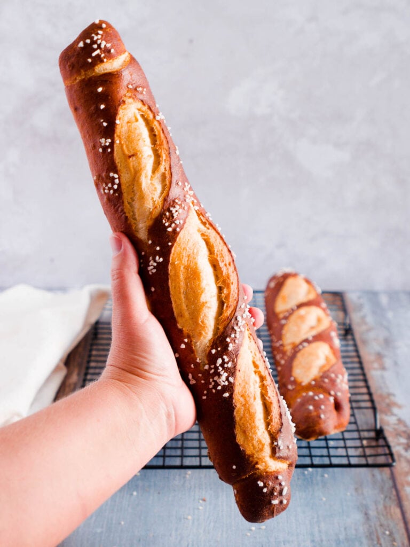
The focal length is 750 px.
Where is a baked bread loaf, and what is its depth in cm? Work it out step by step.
Position in the image: (182, 269)
Edge pixels: (83, 31), (281, 510)
Span in the image = √((281 - 83)² + (510 - 31)²) = 518 px
Physical span ≈ 40.2 cm
Distance = focal length × physical span / span in the image = 750 × 40.2 / 518 = 58.2 cm
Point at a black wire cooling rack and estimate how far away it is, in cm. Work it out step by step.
Position in the image: (310, 453)
Edge pixels: (85, 376), (378, 420)
Span in the image = √((378 - 85)² + (420 - 376)²) = 296 px
Physical span ≈ 28.7 cm
Distance = focal length × physical span / span in the image = 750 × 28.7 / 296 = 72.7 cm
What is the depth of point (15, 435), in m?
0.49
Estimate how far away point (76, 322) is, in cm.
82.1
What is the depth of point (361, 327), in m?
0.90
